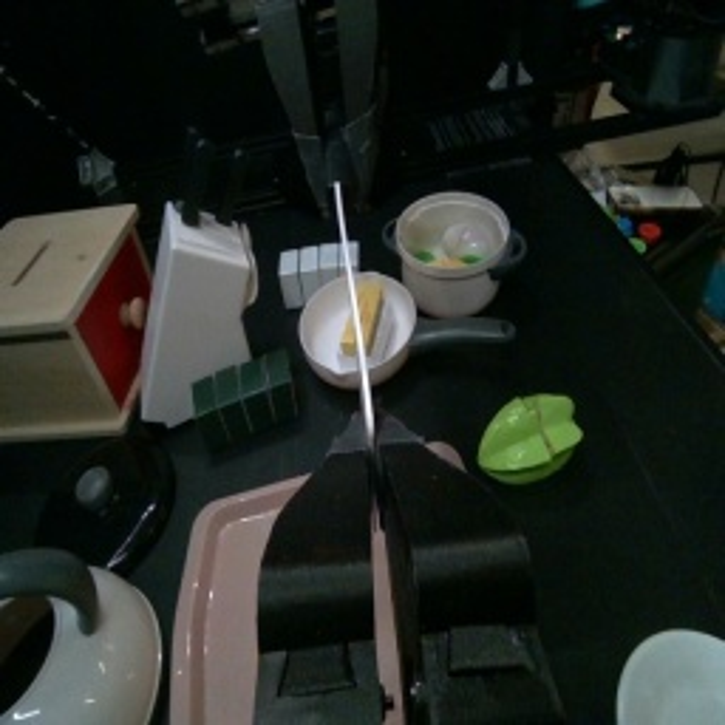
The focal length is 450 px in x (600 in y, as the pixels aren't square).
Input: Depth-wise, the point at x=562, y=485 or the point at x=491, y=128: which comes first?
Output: the point at x=562, y=485
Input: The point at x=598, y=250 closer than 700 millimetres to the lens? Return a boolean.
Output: true
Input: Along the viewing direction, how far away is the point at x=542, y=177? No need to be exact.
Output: 618 millimetres
